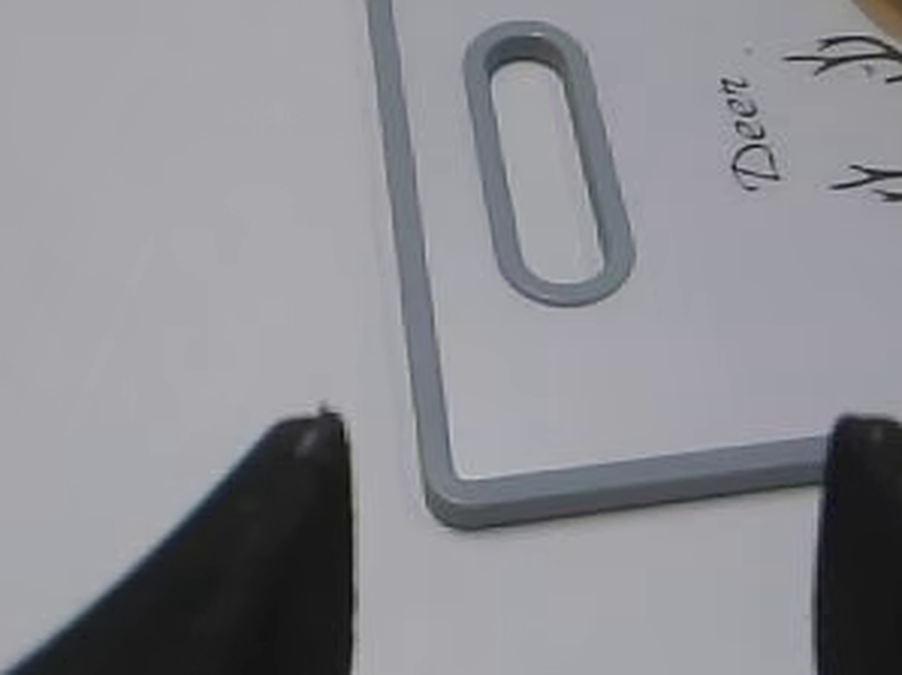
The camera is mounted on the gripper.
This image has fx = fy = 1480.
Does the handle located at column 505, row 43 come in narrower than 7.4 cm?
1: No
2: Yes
2: Yes
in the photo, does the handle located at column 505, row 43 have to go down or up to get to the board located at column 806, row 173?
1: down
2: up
1: down
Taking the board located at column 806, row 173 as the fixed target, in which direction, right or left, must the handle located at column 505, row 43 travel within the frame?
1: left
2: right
2: right
